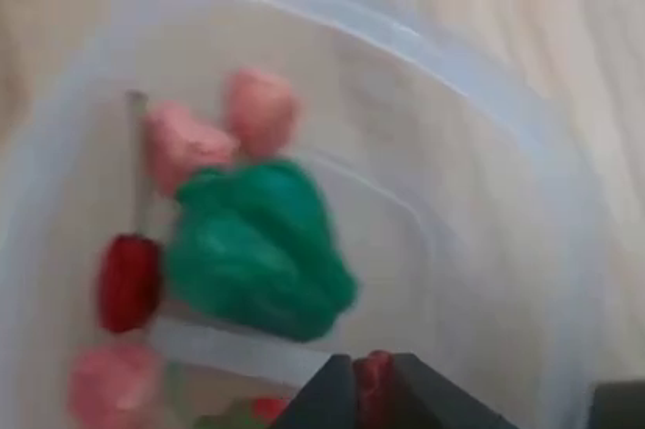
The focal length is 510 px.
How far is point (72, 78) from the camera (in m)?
0.163
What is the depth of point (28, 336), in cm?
15.1
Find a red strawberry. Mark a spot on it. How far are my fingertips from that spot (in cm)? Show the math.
Where the fingertips would meet: at (379, 371), depth ≈ 10.9 cm
Red strawberry: at (130, 281), depth ≈ 14.4 cm
Forward = object depth - fingertip depth = 14.4 - 10.9 = 3.5 cm
Right of the fingertips ≈ -6.7 cm
Down from the fingertips ≈ -1.9 cm
Distance = sqrt(forward^2 + right^2 + down^2) = sqrt(3.5^2 + (-6.7)^2 + (-1.9)^2) = 7.8 cm
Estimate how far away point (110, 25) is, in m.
0.169
